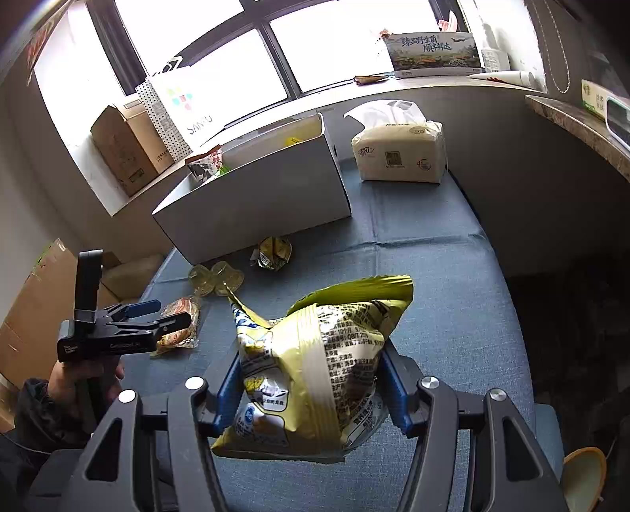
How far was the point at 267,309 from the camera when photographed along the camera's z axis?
261 mm

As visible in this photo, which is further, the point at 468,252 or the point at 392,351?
the point at 468,252

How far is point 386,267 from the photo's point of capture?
24.5 cm

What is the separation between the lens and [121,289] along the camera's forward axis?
0.961 meters

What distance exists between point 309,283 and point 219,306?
0.123 metres

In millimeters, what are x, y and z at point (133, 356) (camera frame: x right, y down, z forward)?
(-283, 151, 277)

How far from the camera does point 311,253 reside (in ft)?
0.997

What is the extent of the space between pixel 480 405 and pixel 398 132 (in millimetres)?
347

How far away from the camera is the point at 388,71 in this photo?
75.6cm

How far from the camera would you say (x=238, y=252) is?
36.8cm

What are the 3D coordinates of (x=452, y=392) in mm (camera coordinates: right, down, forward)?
(47, 45, 64)

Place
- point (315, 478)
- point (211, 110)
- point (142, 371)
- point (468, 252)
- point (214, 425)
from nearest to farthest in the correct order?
point (214, 425) < point (315, 478) < point (468, 252) < point (142, 371) < point (211, 110)

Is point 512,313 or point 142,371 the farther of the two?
point 142,371

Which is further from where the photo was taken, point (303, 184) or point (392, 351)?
point (303, 184)

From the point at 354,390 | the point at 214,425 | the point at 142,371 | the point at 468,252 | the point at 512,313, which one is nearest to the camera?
the point at 214,425

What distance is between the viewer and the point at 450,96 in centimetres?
35.0

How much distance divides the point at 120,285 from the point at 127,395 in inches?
49.80

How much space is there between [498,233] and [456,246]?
0.468 metres

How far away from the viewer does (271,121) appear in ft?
1.643

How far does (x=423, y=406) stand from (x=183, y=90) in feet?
3.896

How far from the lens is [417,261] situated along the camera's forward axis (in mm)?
235

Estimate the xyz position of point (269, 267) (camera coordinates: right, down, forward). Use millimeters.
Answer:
(-52, 13, 275)

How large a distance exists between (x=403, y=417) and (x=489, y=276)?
7.52 inches
